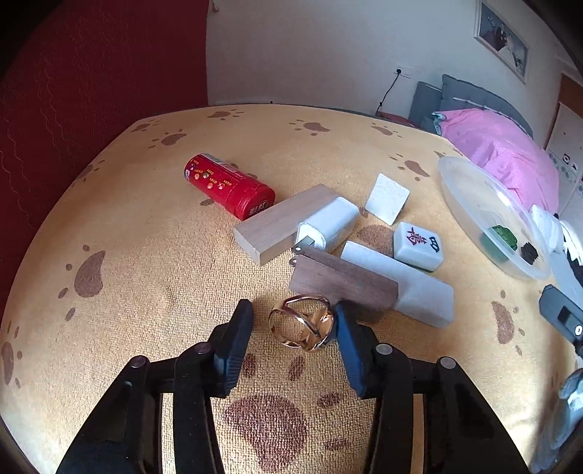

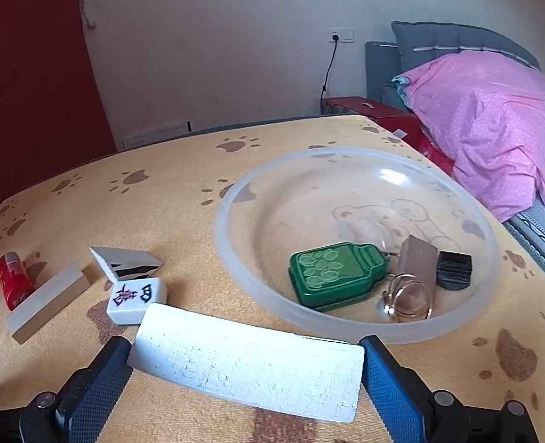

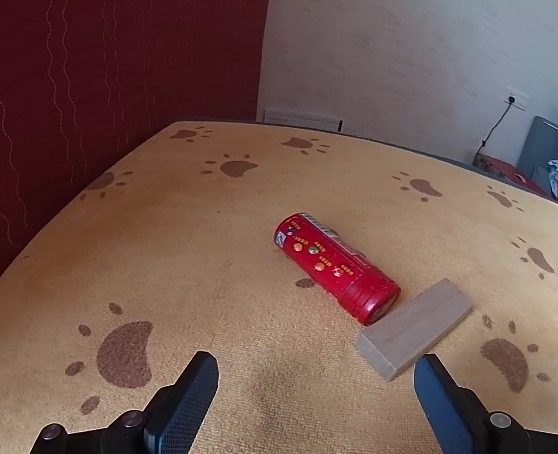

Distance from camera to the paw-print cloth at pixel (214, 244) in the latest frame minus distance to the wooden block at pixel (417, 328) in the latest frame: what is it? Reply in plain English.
It's 6.9 centimetres farther away.

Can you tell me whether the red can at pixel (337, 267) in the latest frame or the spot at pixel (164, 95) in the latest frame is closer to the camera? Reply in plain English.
That's the red can at pixel (337, 267) in the latest frame.

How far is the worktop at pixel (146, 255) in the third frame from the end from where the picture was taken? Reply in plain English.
Somewhere near 14.1 centimetres.

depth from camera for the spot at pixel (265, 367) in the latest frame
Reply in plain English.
Roughly 14.9 centimetres.

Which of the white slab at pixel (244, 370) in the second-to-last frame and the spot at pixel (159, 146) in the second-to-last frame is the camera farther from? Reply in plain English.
The spot at pixel (159, 146) in the second-to-last frame, it's more distant.

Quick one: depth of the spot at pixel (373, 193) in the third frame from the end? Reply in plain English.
About 17.6 centimetres.

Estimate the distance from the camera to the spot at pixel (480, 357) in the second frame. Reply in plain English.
I'd estimate 13.7 centimetres.

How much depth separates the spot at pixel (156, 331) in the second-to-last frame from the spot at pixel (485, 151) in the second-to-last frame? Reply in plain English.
77.4 centimetres behind.

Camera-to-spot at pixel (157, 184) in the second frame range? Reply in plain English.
I'd say 33.9 centimetres.

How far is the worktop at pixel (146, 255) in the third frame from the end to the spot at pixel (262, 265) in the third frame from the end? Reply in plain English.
Estimated: 8.9 centimetres.

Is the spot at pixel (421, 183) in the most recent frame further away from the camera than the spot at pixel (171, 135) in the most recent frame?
no

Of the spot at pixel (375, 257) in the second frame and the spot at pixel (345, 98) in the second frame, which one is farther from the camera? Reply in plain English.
The spot at pixel (345, 98) in the second frame is more distant.

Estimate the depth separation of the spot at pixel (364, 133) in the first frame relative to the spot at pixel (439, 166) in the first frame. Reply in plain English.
That's about 10.4 centimetres.

